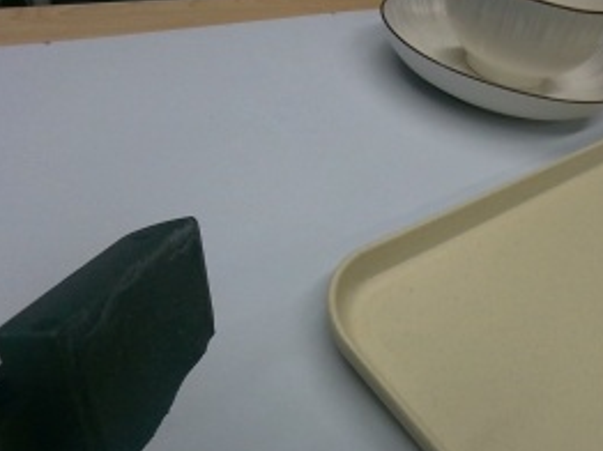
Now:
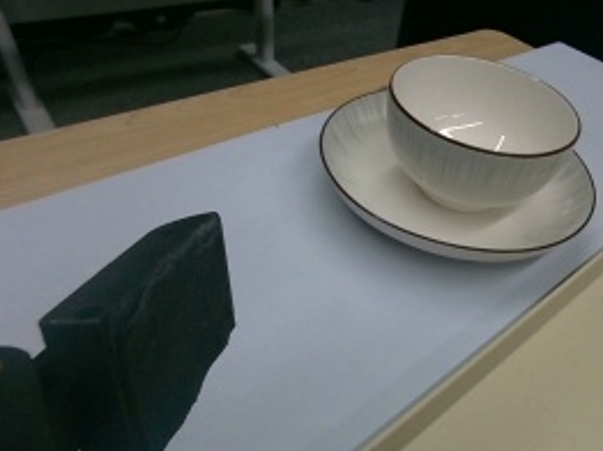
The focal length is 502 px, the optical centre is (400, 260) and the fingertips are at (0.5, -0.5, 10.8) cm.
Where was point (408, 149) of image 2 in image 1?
[467, 11]
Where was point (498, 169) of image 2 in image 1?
[551, 22]
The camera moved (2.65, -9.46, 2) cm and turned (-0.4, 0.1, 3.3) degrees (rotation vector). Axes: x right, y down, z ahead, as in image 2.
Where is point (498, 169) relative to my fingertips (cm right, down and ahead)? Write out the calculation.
Same point in image 1: (551, 22)
Lens distortion: small
Corrected for the turn = (551, 22) rotated by (0.4, -0.1, -3.3) degrees = (536, 10)
Parallax in y = 10 - 169 = -159 px
Pixels from centre = 10 - 260 = -250 px
Depth = (focal length · move down - pixels from centre · move ahead) / parallax = (502 · (-9.46) - (-250) · 2) / (-159) = (-4748.92 - (-500)) / (-159) = -4248.92 / (-159) = 26.7 cm
Right of the camera = (x - centre x) · depth / focal length = (498 - 400) · 26.7 / 502 = 5.2 cm
Down from the camera = (y - centre y) · depth / focal length = (169 - 260) · 26.7 / 502 = -4.8 cm
Offset = (right, down, depth) - fingertips = (5.2, -4.8, 26.7) - (0.5, -0.5, 10.8) = (4.7, -4.3, 15.9) cm
Between the fingers? no
